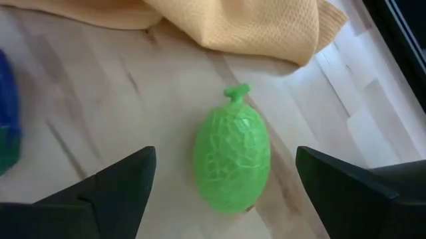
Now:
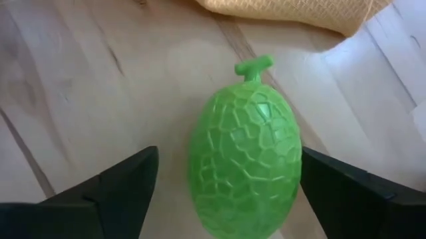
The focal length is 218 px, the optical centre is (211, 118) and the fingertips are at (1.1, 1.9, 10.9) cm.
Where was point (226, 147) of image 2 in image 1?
[223, 147]
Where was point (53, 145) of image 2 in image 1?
[87, 147]
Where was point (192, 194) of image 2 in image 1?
[198, 179]
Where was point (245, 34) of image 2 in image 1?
[228, 64]
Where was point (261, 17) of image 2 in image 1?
[241, 52]
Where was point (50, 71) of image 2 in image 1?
[84, 91]
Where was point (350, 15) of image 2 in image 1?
[302, 52]
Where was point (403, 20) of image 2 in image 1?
[340, 54]
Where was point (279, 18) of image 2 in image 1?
[254, 53]
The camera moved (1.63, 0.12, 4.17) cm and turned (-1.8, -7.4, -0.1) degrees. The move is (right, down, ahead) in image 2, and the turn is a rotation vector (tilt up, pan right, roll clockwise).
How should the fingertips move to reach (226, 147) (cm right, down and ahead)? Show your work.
In image 1: (223, 147)
Lens distortion: small
With the camera's turn undone = (223, 147) rotated by (1.8, 7.4, 0.1) degrees = (251, 140)
Disparity in x = 251 − 226 = 25 px
Pixels from centre = 251 − 211 = 40 px
Depth = (focal length × move right − pixels from centre × move ahead) ÷ disparity = (218 × 1.63 − 40 × 4.17) ÷ 25 = (355.34 − 166.8) ÷ 25 = 188.54 ÷ 25 = 7.5 cm
Right of the camera = (x − centre x) × depth ÷ focal length = (226 − 211) × 7.5 ÷ 218 = 0.5 cm
Down from the camera = (y − centre y) × depth ÷ focal length = (147 − 118) × 7.5 ÷ 218 = 1.0 cm
Offset = (right, down, depth) − fingertips = (0.5, 1.0, 7.5) − (1.1, 1.9, 10.9) = (-0.6, -0.9, -3.4) cm
Between the fingers? no
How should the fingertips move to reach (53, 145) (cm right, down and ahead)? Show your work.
In image 1: (87, 147)
Lens distortion: small
With the camera's turn undone = (87, 147) rotated by (1.8, 7.4, 0.1) degrees = (122, 138)
Disparity in x = 122 − 53 = 69 px
Pixels from centre = 122 − 211 = -89 px
Depth = (focal length × move right − pixels from centre × move ahead) ÷ disparity = (218 × 1.63 − (-89) × 4.17) ÷ 69 = (355.34 − (-371.13)) ÷ 69 = 726.47 ÷ 69 = 10.5 cm
Right of the camera = (x − centre x) × depth ÷ focal length = (53 − 211) × 10.5 ÷ 218 = -7.6 cm
Down from the camera = (y − centre y) × depth ÷ focal length = (145 − 118) × 10.5 ÷ 218 = 1.3 cm
Offset = (right, down, depth) − fingertips = (-7.6, 1.3, 10.5) − (1.1, 1.9, 10.9) = (-8.7, -0.6, -0.4) cm
Between the fingers? no
